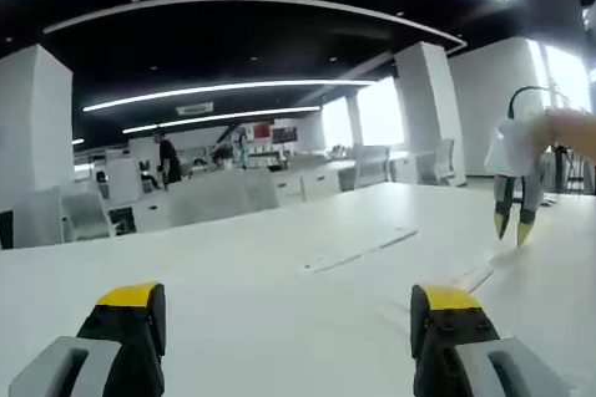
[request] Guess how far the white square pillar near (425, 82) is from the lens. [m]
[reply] 3.38 m
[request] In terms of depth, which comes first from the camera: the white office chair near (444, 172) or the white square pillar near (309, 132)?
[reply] The white office chair
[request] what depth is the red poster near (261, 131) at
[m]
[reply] 4.87 m
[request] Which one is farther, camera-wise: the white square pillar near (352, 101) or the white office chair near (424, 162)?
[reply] The white square pillar
